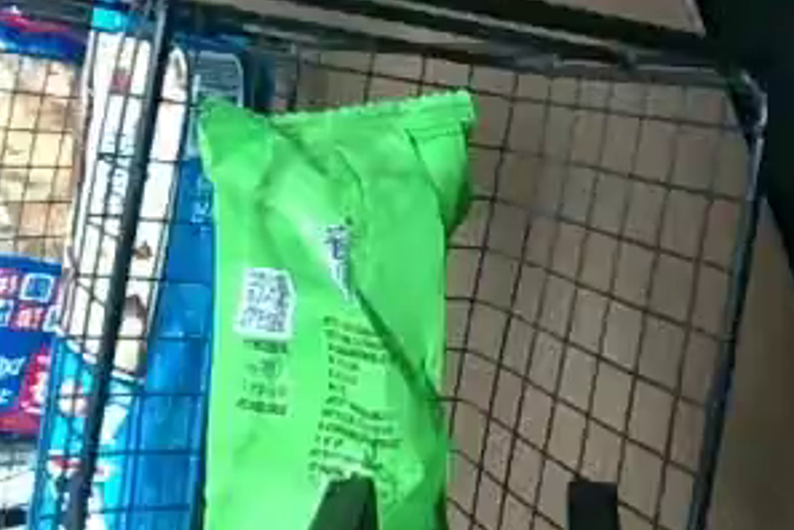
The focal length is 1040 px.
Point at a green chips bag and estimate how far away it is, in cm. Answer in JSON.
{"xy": [332, 346], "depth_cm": 17.5}
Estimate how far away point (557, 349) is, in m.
0.695
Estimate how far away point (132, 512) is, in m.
0.365
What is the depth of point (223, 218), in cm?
18.0
